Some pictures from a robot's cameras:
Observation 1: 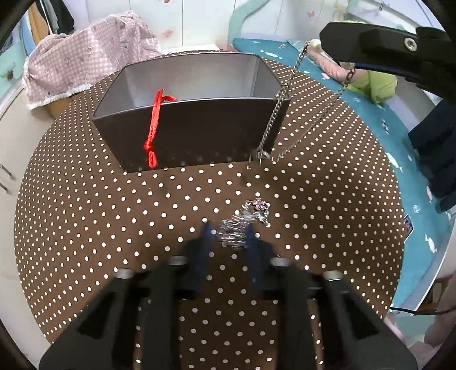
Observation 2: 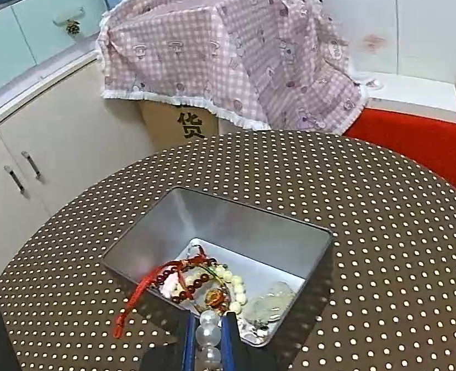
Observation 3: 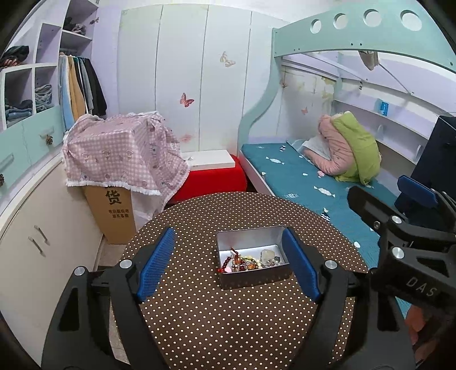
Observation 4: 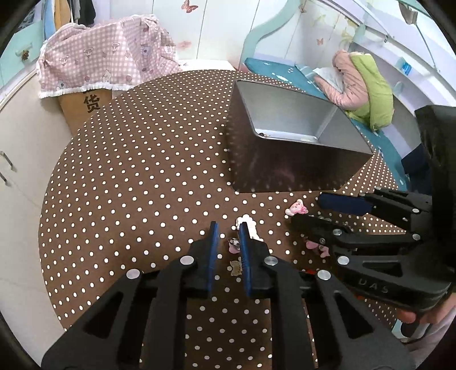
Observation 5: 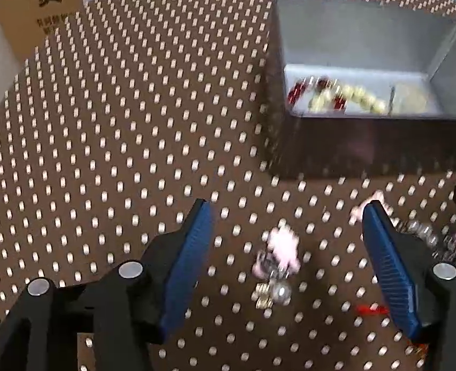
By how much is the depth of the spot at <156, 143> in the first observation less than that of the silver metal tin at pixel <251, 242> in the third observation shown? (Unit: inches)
9.3 inches
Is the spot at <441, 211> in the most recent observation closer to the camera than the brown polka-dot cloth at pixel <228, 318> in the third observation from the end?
Yes
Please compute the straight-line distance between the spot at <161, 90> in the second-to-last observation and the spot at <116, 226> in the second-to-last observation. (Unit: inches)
9.0 inches
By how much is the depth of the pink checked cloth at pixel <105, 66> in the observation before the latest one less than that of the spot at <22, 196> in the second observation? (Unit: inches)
15.8 inches
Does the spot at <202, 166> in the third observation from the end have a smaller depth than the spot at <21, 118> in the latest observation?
No
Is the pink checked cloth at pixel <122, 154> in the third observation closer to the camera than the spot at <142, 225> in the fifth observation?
No
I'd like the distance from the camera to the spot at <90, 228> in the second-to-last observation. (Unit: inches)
4.5 inches
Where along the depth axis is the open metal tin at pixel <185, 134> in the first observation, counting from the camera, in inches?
4.7 inches
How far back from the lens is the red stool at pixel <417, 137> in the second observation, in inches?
43.8 inches
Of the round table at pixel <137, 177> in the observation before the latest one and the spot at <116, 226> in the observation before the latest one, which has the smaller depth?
The spot at <116, 226> in the observation before the latest one
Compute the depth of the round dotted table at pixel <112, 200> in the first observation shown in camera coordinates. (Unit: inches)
5.2 inches
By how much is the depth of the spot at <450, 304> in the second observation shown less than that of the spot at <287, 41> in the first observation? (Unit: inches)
37.6 inches
